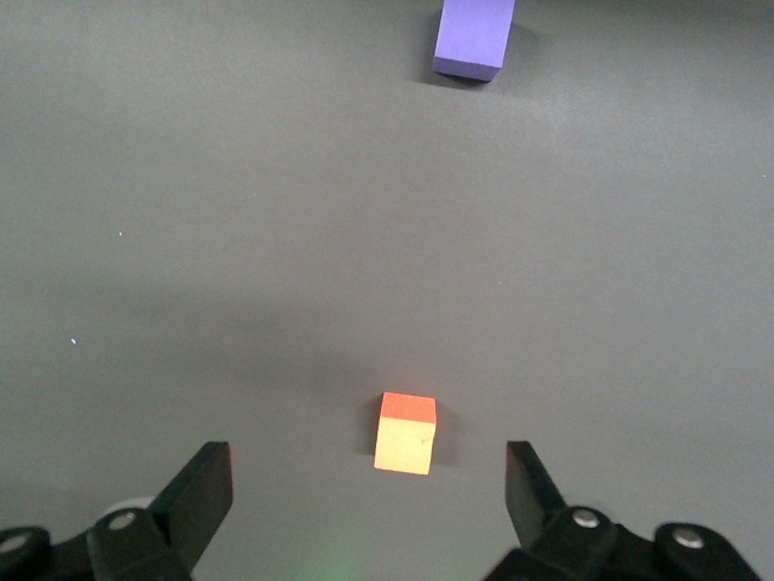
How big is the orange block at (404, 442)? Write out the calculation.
Physical size ≈ 8.5 cm
Edge pixels: (400, 472), (411, 394)
Size in pixels = √((411 - 400)² + (472 - 394)²) = 79 px
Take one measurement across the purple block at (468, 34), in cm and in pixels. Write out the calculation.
Physical size ≈ 6.1 cm
Edge pixels: (438, 29), (507, 42)
Size in pixels = √((507 - 438)² + (42 - 29)²) = 70 px
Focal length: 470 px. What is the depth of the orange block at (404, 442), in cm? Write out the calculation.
Depth = focal length × physical size / size in pixels = 470 × 8.5 / 79 = 50.6 cm
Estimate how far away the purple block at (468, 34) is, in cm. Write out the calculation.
Depth = focal length × physical size / size in pixels = 470 × 6.1 / 70 = 41.0 cm
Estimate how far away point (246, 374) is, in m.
0.55
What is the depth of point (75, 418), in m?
0.58
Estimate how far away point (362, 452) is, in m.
0.57
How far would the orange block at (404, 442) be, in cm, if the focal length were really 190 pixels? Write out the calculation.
Depth = focal length × physical size / size in pixels = 190 × 8.5 / 79 = 20.4 cm
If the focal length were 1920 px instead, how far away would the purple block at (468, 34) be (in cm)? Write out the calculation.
Depth = focal length × physical size / size in pixels = 1920 × 6.1 / 70 = 167.3 cm
